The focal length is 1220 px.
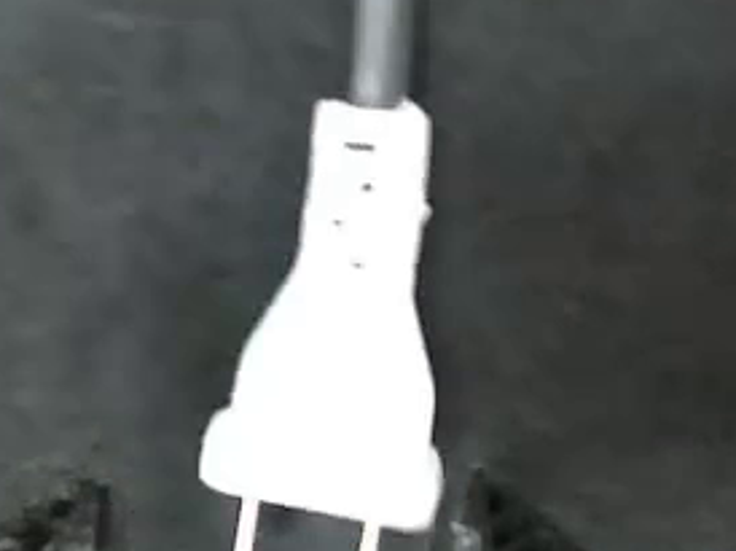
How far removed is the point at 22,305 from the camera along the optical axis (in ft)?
0.397

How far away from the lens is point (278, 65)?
11.3cm

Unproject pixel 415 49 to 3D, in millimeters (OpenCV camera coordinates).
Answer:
(4, -20, 114)

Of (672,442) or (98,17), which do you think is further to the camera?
(672,442)

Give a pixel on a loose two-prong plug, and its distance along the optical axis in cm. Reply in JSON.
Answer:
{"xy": [331, 372], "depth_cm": 12.2}

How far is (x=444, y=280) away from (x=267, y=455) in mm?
25

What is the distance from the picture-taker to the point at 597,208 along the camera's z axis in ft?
0.399

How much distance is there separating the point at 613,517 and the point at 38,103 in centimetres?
7.6

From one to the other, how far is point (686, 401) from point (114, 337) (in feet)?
0.196

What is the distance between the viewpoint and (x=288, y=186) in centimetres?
11.8

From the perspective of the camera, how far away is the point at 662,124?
4.67 inches

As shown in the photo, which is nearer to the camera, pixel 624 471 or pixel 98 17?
pixel 98 17

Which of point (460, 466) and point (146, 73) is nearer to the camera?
point (146, 73)

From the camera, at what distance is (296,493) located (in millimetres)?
124

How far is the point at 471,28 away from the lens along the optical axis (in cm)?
11.3

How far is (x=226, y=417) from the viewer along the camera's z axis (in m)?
0.124

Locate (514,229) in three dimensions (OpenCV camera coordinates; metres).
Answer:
(0.014, -0.004, 0.122)
